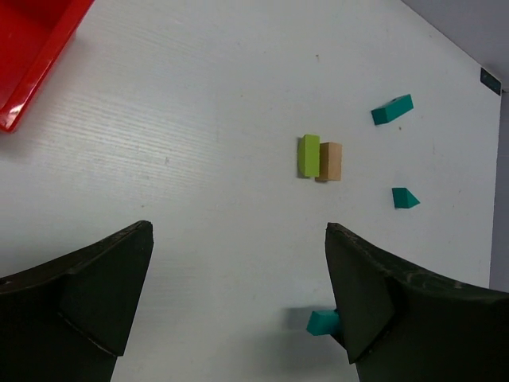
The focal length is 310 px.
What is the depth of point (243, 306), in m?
0.37
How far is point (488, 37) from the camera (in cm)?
59.6
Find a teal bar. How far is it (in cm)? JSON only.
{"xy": [392, 110], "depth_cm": 47.9}
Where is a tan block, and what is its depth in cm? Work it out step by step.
Location: (330, 161)
Edge pixels: (327, 180), (333, 143)
Apparent span = sqrt((333 - 327)**2 + (180 - 143)**2) = 37 px
Physical span ~ 5.0 cm
Depth = focal length * physical span / apparent span = 310 * 5.0 / 37 = 41.9 cm
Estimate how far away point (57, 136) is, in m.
0.27
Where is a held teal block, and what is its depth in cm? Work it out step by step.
Location: (322, 322)
Edge pixels: (322, 309), (322, 334)
Apparent span = 334 - 309 = 25 px
Physical span ~ 2.8 cm
Depth = focal length * physical span / apparent span = 310 * 2.8 / 25 = 34.7 cm
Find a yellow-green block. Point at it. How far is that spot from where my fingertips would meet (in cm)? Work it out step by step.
Where the fingertips would meet: at (237, 229), depth ~ 14.9 cm
Yellow-green block: at (309, 156), depth ~ 40.2 cm
Ahead = object depth - fingertip depth = 40.2 - 14.9 = 25.3 cm
Right of the fingertips ~ 8.4 cm
Down from the fingertips ~ -6.5 cm
Distance = sqrt(ahead**2 + right**2 + down**2) = sqrt(25.3**2 + 8.4**2 + (-6.5)**2) = 27.4 cm
